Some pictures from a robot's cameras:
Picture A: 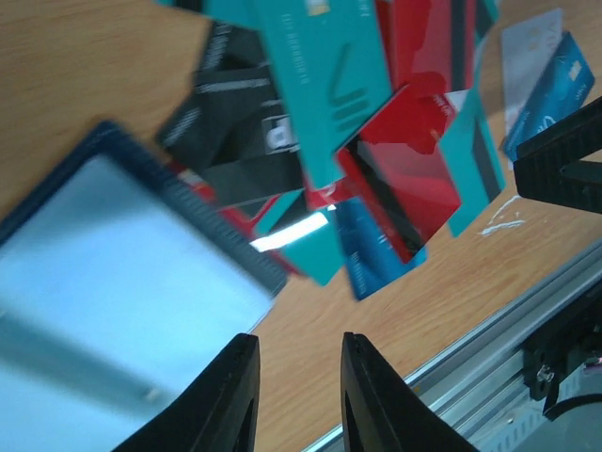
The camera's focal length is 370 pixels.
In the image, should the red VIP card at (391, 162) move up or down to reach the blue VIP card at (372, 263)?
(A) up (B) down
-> (B) down
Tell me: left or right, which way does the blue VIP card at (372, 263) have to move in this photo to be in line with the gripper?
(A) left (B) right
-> (A) left
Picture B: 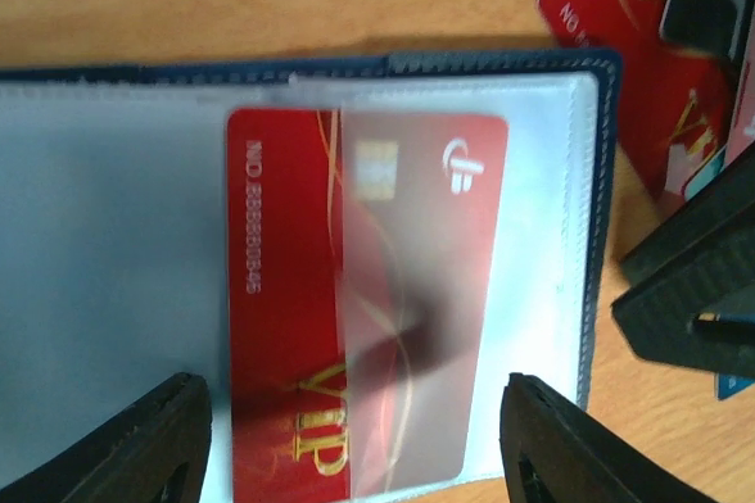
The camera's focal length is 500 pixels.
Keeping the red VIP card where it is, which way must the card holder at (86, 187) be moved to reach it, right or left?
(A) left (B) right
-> (B) right
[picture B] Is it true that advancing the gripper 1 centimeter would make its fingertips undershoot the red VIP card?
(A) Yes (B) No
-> (A) Yes
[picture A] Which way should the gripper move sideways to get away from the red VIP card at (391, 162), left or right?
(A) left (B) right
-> (A) left
